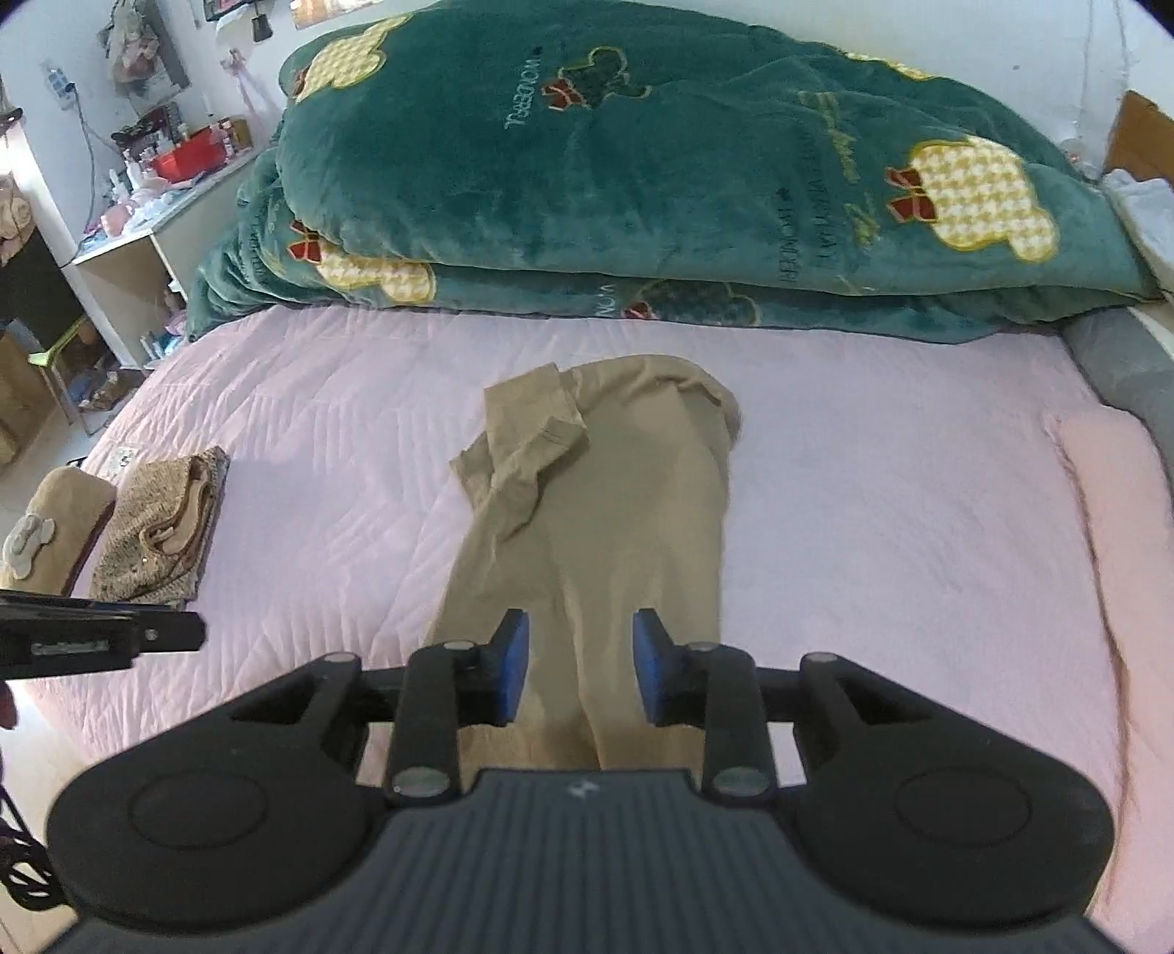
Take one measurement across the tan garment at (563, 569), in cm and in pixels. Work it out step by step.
True span ≈ 23.7 cm
Opposite edges: (457, 559), (719, 584)
Apparent span = √((719 − 457)² + (584 − 559)²) = 263 px
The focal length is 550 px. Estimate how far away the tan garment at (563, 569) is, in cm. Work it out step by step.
Distance = focal length × true span / apparent span = 550 × 23.7 / 263 = 49.6 cm
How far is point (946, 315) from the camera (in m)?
0.597
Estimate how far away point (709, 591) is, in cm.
44.9
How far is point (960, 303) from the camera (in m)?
0.583
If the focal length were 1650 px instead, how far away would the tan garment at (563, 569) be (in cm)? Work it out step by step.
Distance = focal length × true span / apparent span = 1650 × 23.7 / 263 = 148.7 cm
